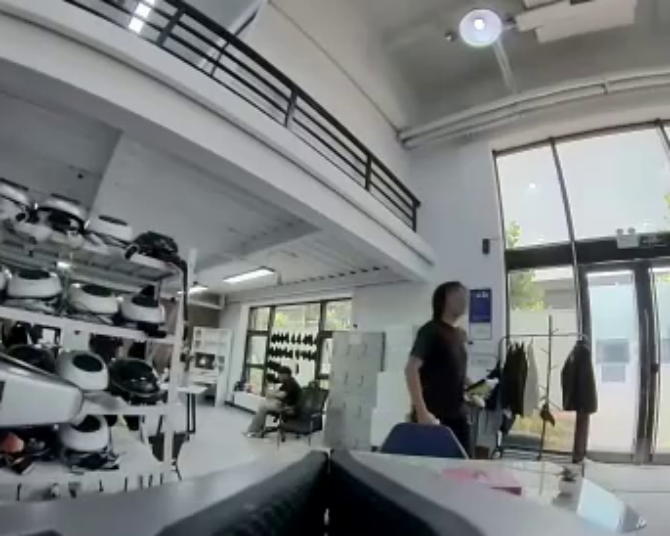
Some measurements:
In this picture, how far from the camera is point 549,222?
3.54 meters.
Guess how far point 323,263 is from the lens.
4.72 meters.
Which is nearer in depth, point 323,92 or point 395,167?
Point 323,92.
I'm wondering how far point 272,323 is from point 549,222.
5.44 meters.
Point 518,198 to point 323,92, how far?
3.06 meters.
